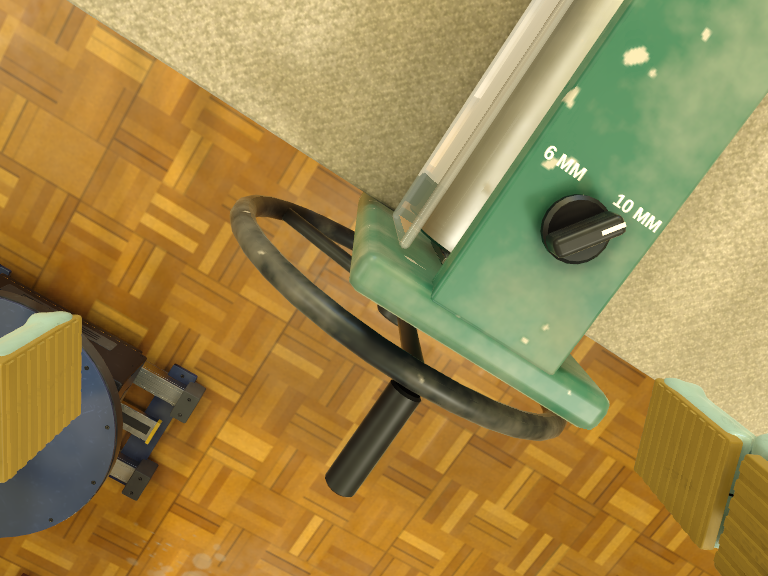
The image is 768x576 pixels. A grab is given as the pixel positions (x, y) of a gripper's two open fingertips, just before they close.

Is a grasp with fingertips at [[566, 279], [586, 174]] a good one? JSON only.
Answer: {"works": true}

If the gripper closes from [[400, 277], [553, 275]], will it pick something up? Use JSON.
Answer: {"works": false, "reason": "slips"}

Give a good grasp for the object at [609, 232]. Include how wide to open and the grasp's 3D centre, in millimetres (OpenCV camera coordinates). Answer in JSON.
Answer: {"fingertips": [[501, 221], [649, 235]], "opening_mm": 73, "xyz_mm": [93, -29, 312]}

